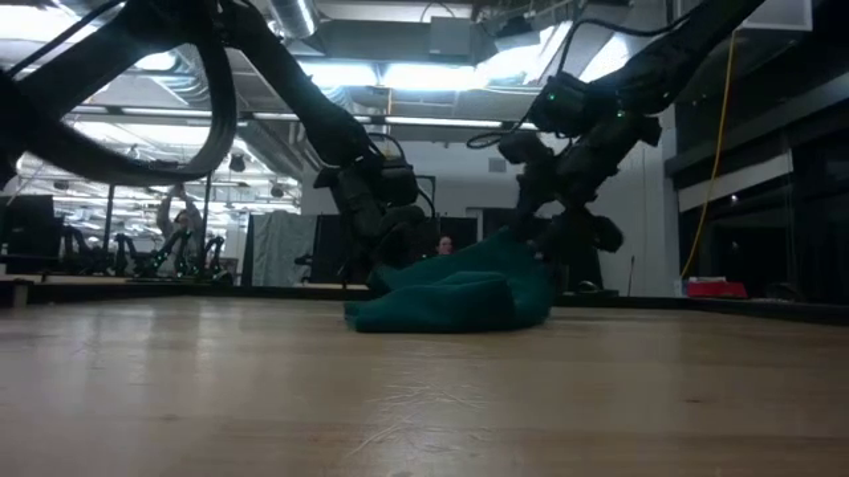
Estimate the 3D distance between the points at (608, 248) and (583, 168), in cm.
10.2
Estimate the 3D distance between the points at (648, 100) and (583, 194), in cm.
12.8
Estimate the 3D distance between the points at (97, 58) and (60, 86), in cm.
4.6
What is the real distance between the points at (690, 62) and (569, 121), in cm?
13.7
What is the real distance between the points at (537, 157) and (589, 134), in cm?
8.6
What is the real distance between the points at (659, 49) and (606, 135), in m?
0.107
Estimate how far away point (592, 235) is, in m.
0.539
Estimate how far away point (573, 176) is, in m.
0.492
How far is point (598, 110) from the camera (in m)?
0.542
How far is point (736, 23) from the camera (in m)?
0.480
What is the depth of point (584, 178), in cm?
49.6
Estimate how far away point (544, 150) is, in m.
0.480
